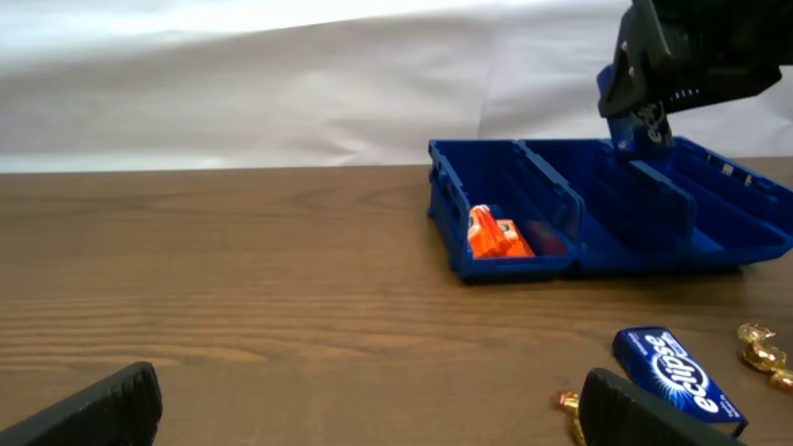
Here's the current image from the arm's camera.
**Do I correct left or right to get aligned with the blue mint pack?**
Right

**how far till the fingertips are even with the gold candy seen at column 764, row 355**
~7.3 inches

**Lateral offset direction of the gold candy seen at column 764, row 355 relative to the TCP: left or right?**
Right

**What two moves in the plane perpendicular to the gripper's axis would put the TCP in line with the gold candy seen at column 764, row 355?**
Right 10.9 inches, down 5.6 inches

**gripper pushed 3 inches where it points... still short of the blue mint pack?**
Yes

